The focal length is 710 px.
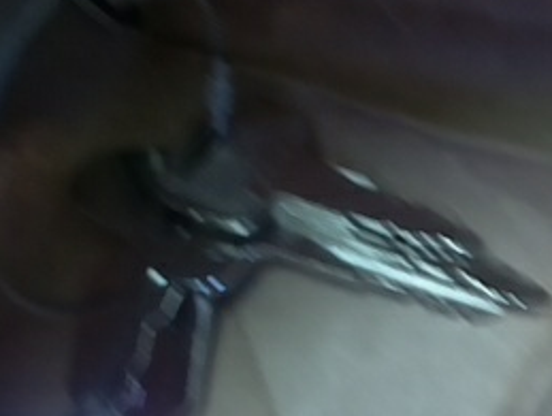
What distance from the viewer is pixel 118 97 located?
0.129 m

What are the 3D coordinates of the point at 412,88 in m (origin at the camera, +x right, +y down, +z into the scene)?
(0.022, -0.020, 0.114)

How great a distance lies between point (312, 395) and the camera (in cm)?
10.5

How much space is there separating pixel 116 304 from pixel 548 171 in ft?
0.237

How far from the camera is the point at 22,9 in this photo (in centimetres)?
11.1

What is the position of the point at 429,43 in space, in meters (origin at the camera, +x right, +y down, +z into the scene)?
(0.025, -0.027, 0.114)

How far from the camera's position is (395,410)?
101 mm

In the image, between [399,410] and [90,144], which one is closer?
[399,410]

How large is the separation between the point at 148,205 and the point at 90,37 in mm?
32

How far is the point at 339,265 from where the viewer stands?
0.357 feet

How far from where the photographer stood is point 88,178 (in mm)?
126

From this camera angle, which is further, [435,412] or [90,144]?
[90,144]

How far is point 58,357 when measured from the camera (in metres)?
0.119

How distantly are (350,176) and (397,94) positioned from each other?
1.6cm

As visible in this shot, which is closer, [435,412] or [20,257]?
[435,412]

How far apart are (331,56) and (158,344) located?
5.5cm

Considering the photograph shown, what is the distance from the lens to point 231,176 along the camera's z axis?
11.5 cm

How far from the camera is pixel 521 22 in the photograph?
0.350 ft

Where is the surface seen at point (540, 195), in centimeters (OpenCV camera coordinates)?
(4.0, -0.2, 10.5)
